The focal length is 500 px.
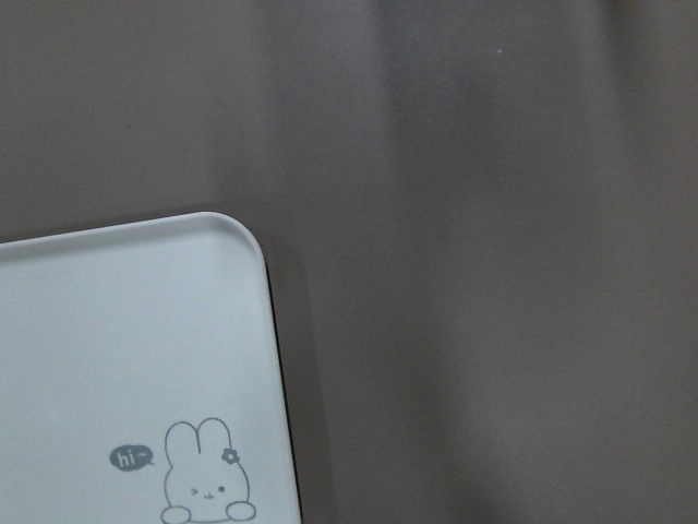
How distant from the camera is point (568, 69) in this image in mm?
276

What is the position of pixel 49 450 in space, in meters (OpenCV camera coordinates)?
(-0.188, 0.119, 0.314)

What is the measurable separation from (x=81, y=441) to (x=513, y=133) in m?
0.32

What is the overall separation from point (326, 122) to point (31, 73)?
19.5 centimetres

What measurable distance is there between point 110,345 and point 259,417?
0.336 feet

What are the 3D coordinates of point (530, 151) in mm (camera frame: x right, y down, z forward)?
(100, -60, 279)

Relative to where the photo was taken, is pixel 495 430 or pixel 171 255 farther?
pixel 171 255

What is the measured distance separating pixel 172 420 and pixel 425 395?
0.500 feet

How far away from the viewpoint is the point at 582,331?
0.28 meters

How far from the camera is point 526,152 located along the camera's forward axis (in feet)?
0.92

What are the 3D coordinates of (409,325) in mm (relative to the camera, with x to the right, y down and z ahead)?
(34, 37, 288)

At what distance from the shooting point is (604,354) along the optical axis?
0.899 ft

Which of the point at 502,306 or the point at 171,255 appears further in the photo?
the point at 171,255

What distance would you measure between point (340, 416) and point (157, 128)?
20.5cm

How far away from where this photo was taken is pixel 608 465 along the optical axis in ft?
0.90

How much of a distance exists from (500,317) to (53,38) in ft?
1.06

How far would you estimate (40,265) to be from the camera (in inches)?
12.36

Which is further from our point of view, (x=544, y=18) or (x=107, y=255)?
(x=107, y=255)

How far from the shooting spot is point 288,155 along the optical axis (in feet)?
0.97

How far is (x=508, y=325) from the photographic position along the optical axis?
11.04 inches

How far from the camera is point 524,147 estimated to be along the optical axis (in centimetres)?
27.9
